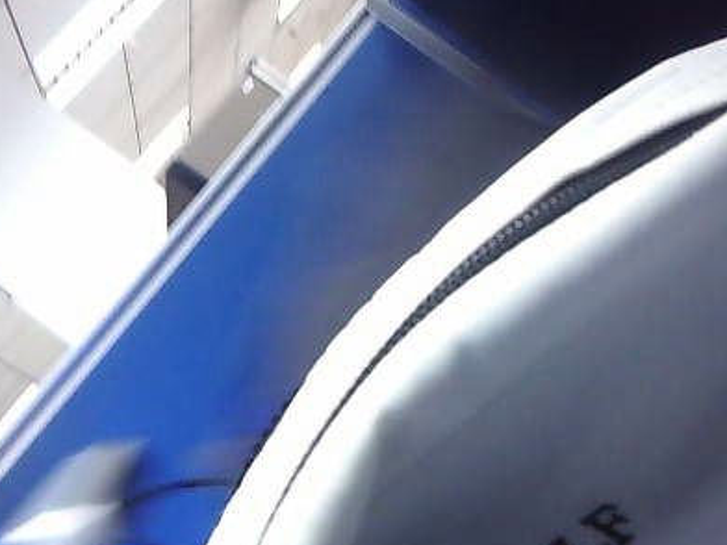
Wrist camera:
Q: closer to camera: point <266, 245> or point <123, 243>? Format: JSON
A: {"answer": "point <266, 245>"}
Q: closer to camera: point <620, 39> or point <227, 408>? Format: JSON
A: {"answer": "point <620, 39>"}
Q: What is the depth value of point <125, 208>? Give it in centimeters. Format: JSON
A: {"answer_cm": 203}
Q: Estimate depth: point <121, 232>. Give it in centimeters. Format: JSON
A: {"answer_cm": 201}
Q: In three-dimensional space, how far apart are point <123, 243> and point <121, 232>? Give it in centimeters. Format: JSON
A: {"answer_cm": 3}
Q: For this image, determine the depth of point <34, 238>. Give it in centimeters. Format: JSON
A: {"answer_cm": 197}
